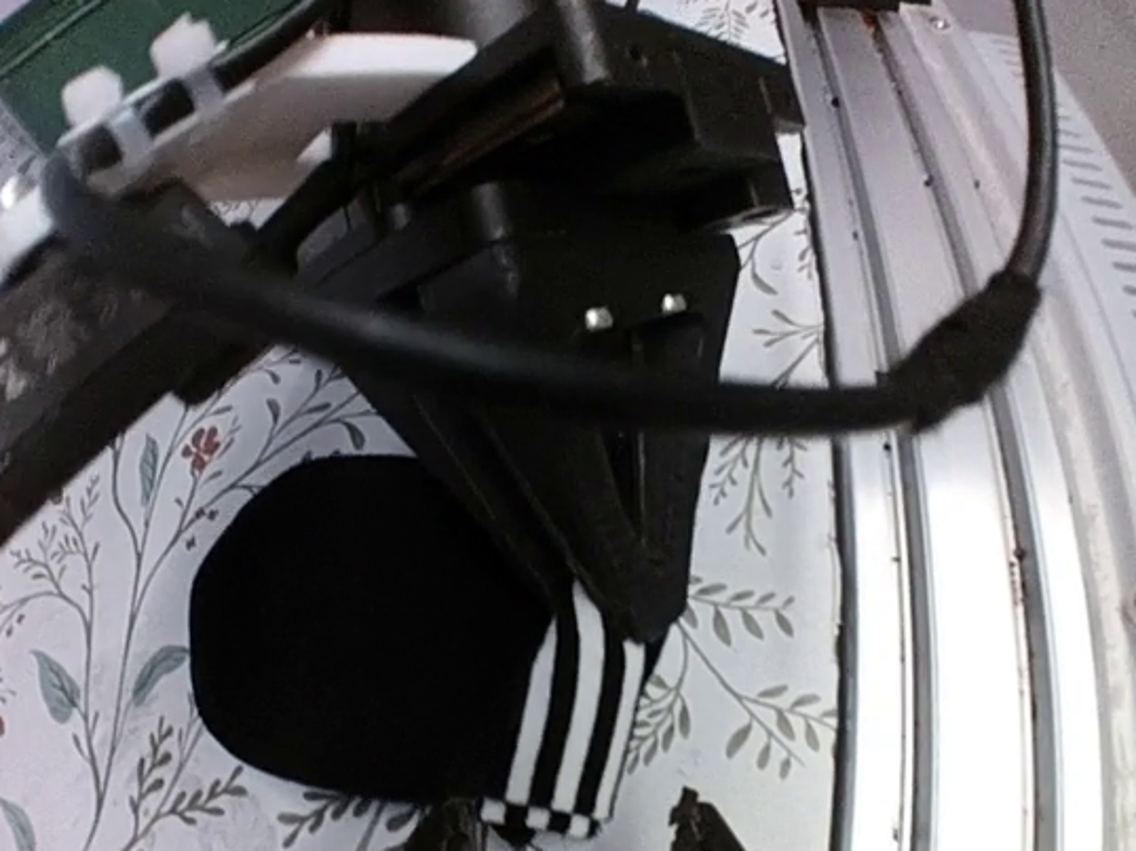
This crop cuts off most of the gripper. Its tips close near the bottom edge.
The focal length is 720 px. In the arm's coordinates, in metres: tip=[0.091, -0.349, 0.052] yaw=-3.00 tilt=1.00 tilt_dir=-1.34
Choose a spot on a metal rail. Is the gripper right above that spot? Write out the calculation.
Metal rail: pixel (957, 672)
Spot straight below the gripper: (599, 842)
Error right in the image ≈ 0.078 m
Error up in the image ≈ 0.029 m
Image right, in the arm's axes = (cos(yaw), sin(yaw)) = (cos(-3.00), sin(-3.00)) = (-0.990, -0.141)
Image up, in the arm's axes = (-sin(yaw), cos(yaw)) = (0.141, -0.990)
Move = error right × image right + error up × image up = 0.078 × (-0.990, -0.141) + 0.029 × (0.141, -0.990) = (-0.073, -0.040) m
Target = tip + move = (0.091, -0.349) + (-0.073, -0.040) = (0.018, -0.389) m
Length of the move = √((-0.073)² + (-0.040)²) = 0.083 m
Lined up (within 0.02 m)? 0.083 ≥ 0.02, so no
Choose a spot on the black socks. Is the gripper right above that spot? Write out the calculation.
Black socks: pixel (334, 649)
Spot straight below the gripper: (599, 842)
Error right in the image ≈ -0.064 m
Error up in the image ≈ 0.043 m
Image right, in the arm's axes = (cos(yaw), sin(yaw)) = (cos(-3.00), sin(-3.00)) = (-0.990, -0.141)
Image up, in the arm's axes = (-sin(yaw), cos(yaw)) = (0.141, -0.990)
Move = error right × image right + error up × image up = -0.064 × (-0.990, -0.141) + 0.043 × (0.141, -0.990) = (0.069, -0.034) m
Target = tip + move = (0.091, -0.349) + (0.069, -0.034) = (0.160, -0.383) m
Length of the move = √(0.069² + (-0.034)²) = 0.077 m
Lined up (within 0.02 m)? 0.077 ≥ 0.02, so no
